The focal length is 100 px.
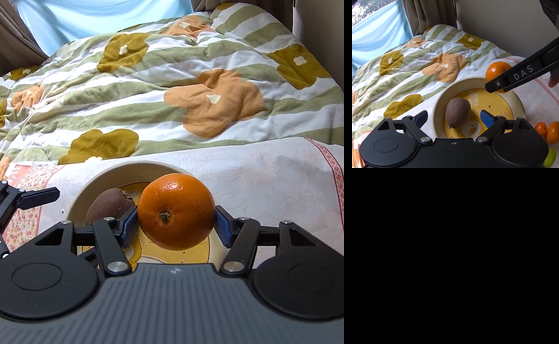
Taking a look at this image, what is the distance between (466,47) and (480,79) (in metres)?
0.560

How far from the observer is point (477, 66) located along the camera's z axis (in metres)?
0.554

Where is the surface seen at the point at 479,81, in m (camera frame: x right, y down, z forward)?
(0.062, -0.020, 0.228)

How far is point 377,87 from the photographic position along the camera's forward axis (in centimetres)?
49.9

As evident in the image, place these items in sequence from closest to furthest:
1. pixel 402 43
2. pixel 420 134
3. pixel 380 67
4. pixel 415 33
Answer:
pixel 420 134
pixel 380 67
pixel 415 33
pixel 402 43

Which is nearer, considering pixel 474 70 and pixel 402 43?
pixel 474 70

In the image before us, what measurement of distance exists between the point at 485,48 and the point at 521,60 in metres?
0.371

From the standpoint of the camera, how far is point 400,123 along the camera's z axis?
87 millimetres

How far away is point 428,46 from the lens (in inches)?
26.92

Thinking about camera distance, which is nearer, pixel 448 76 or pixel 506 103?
pixel 506 103

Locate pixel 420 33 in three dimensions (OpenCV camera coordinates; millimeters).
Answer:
(-385, -650, 928)

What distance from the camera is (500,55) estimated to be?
0.551 m

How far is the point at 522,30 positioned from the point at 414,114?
89.7 cm

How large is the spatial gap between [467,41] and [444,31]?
0.272 meters

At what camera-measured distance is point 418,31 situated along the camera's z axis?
920 millimetres

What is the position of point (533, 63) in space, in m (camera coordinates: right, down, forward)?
(0.064, -0.021, 0.056)

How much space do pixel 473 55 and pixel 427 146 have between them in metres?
0.646

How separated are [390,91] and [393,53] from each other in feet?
1.132

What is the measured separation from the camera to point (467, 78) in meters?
0.226

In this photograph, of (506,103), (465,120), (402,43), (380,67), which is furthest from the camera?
(402,43)

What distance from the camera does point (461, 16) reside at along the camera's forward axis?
3.127ft

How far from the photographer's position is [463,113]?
17.3 centimetres

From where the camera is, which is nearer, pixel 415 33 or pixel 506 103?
pixel 506 103
